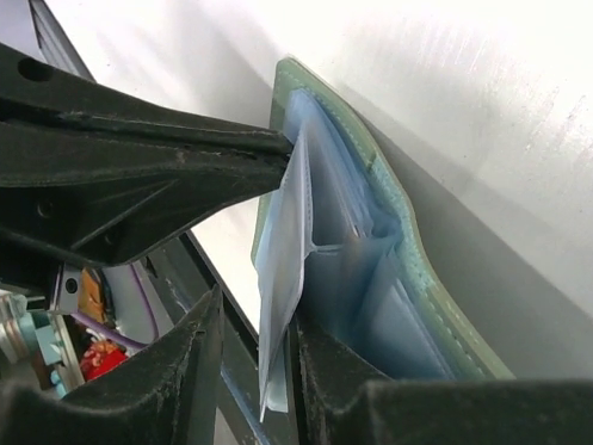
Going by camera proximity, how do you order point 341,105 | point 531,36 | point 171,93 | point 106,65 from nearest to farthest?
point 531,36 → point 341,105 → point 171,93 → point 106,65

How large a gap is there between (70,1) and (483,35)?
40.5 cm

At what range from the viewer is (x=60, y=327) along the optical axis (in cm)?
211.8

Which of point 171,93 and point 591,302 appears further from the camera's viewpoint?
point 171,93

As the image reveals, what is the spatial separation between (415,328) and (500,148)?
44 mm

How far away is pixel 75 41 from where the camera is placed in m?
0.430

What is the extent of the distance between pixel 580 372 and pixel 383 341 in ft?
0.140

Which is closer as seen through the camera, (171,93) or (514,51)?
(514,51)

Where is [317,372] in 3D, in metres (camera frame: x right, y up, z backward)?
(0.004, -0.026, -0.082)

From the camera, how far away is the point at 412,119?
122 millimetres

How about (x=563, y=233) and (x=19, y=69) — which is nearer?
(x=563, y=233)

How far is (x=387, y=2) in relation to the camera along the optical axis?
117 millimetres

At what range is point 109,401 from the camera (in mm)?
64

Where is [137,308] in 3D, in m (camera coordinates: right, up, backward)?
(-0.207, -0.112, -0.596)

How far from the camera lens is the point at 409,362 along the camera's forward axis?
4.30 inches

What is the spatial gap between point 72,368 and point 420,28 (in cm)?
227.6

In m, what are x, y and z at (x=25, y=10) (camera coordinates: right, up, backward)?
(-0.348, 0.273, -0.588)

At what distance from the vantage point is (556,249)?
0.326ft

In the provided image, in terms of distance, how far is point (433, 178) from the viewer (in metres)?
0.121

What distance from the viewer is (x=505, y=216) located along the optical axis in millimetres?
107

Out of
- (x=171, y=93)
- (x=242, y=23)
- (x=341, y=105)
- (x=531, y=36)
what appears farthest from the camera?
(x=171, y=93)

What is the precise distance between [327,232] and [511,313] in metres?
0.050

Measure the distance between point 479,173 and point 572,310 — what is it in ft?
0.116
